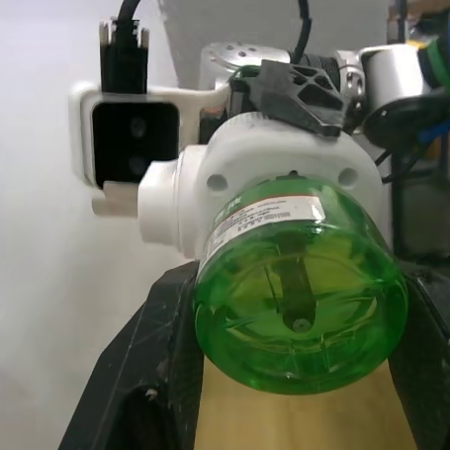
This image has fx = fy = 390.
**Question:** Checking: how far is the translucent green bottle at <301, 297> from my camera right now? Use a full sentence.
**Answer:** Seen from the camera, the translucent green bottle at <301, 297> lies at a depth of 7 centimetres.

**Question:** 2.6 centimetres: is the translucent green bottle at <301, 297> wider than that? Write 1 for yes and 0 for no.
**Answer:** 1

